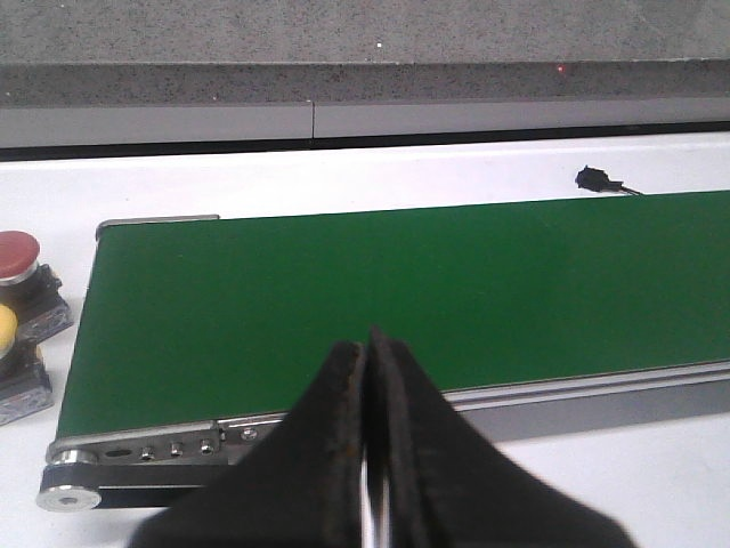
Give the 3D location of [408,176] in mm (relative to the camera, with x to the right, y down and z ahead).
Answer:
(42, -70, 544)

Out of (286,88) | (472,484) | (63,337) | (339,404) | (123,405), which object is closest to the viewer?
(472,484)

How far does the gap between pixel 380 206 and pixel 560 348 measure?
0.746 ft

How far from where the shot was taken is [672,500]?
34.3 centimetres

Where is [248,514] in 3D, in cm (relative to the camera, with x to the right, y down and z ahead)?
(-1.3, 2.8, 6.0)

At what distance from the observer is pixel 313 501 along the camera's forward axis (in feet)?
0.204

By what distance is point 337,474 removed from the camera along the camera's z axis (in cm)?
6.8

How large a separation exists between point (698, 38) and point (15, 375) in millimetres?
676

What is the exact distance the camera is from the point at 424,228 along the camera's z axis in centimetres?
39.7

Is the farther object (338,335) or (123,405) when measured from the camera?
(338,335)

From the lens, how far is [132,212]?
0.480 m

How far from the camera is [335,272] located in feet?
1.188

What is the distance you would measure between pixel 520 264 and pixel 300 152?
0.269 meters

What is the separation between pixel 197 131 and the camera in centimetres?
53.5

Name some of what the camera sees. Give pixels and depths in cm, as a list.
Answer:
- red button [17,257]: 34.4 cm
- yellow button [6,329]: 30.9 cm

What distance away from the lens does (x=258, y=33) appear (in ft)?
1.710

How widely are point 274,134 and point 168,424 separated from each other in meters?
0.335

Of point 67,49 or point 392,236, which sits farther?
point 67,49
